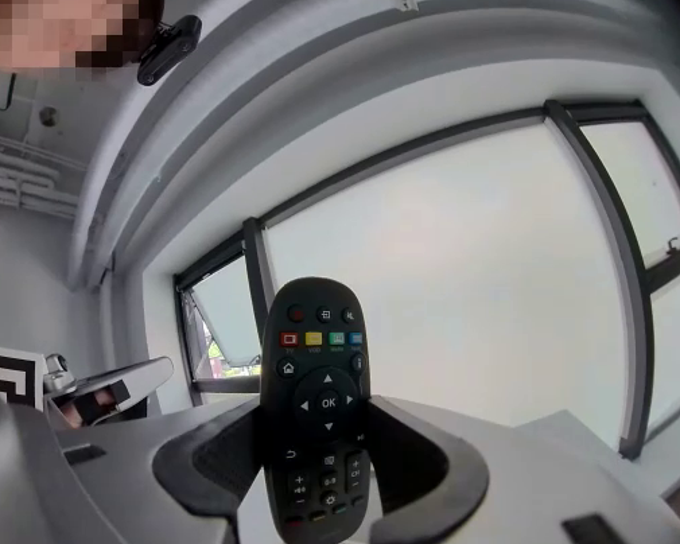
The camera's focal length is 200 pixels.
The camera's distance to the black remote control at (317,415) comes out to 3 inches.
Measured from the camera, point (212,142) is 30 inches away.
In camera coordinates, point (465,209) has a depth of 30 inches.
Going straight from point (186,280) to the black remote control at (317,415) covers 65 inches.
